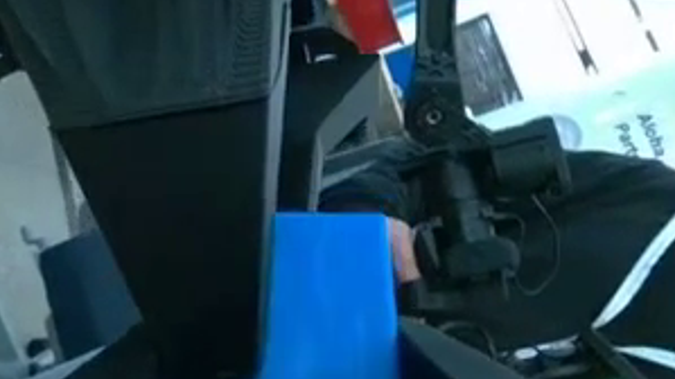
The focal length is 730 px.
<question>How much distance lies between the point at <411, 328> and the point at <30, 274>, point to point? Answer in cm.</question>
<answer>212.3 cm</answer>
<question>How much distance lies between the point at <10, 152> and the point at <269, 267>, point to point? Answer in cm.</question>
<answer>230.0 cm</answer>
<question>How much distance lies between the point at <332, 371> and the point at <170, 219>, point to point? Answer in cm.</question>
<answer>3.0 cm</answer>
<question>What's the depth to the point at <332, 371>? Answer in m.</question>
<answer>0.098 m</answer>
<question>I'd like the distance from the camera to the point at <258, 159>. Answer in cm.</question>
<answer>9.0 cm</answer>
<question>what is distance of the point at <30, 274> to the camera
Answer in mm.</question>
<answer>2010 mm</answer>
